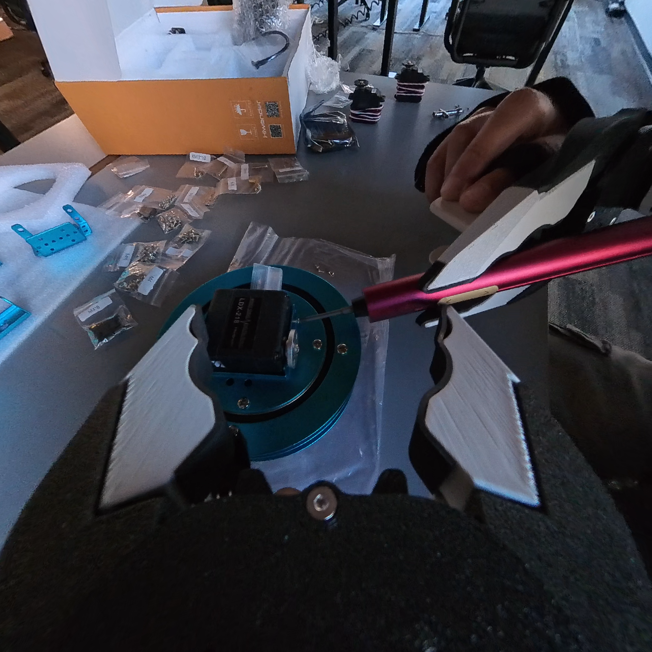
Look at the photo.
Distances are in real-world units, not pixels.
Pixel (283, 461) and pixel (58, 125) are 654 millimetres apart.
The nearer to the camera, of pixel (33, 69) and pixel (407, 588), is pixel (407, 588).
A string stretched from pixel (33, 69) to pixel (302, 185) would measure 4363 millimetres.
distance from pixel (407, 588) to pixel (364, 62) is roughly 3573 millimetres
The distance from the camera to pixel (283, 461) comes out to 194 millimetres.
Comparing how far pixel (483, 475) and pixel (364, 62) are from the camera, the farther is pixel (364, 62).
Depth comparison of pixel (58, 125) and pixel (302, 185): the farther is pixel (58, 125).
